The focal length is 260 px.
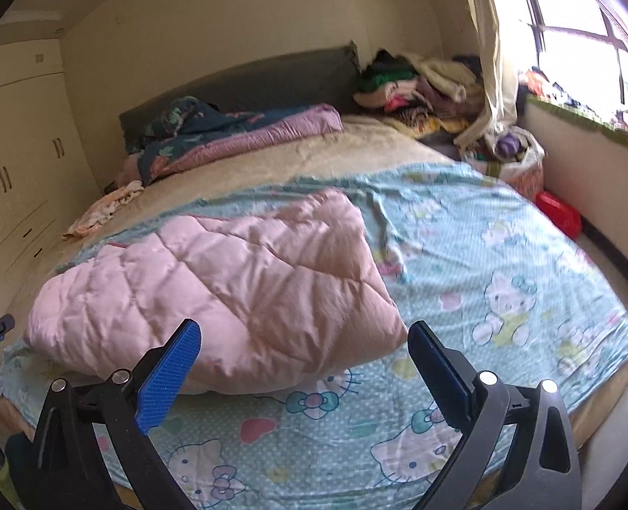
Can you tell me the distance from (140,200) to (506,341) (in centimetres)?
136.3

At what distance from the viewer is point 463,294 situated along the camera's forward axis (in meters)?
0.280

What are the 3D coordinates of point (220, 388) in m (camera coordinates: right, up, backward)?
(-0.082, -0.119, -0.195)

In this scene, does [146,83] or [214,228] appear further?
[146,83]

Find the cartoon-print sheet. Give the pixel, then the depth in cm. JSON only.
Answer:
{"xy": [495, 245], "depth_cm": 33.8}

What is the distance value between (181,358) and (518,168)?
1.570 metres

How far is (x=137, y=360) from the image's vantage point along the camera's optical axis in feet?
0.621

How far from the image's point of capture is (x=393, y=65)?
4.532ft

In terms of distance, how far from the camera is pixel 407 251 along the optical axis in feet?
1.215

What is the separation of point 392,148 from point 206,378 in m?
0.910

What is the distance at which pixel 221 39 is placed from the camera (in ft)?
5.087

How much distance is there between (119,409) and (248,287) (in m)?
0.191

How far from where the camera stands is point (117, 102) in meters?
1.644

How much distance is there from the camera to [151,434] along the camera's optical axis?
189mm

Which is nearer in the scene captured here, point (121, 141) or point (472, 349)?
point (472, 349)

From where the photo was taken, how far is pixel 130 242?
60.7cm

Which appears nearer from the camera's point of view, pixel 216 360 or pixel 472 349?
pixel 216 360

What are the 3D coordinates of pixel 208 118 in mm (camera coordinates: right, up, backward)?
(-675, 884, -1387)
